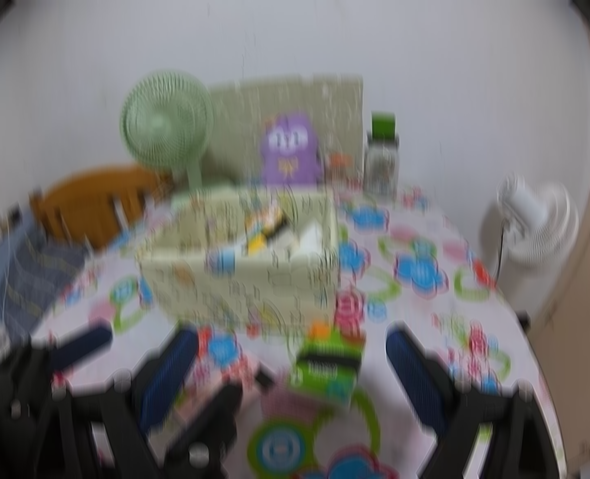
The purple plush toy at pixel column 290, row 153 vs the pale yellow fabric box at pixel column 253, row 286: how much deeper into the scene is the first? In this image, the purple plush toy at pixel column 290, row 153 is behind the pale yellow fabric box at pixel column 253, row 286 by roughly 323 millimetres.
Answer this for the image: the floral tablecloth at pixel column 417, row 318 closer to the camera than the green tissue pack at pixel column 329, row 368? No
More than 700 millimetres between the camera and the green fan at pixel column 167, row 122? No
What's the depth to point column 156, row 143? The distance from the camera to point column 156, row 143 is 429 millimetres.
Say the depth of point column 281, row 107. The distance from the camera to point column 281, row 107 is 590 millimetres.
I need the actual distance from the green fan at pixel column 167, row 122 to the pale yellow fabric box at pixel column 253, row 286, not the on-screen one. distance from the green fan at pixel column 167, row 122 to the pale yellow fabric box at pixel column 253, row 286 is roughly 394 millimetres
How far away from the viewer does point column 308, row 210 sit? The z-distance from the camera to point column 308, row 210 is 330 millimetres.
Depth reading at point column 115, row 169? In this image, the depth of point column 115, row 169 is roughly 665 millimetres.
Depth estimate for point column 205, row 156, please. Judging by eye, point column 205, row 156 is 671 millimetres from the camera.
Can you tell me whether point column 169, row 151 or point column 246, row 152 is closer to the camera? Of point column 169, row 151 and point column 246, row 152, the camera is closer to point column 169, row 151.
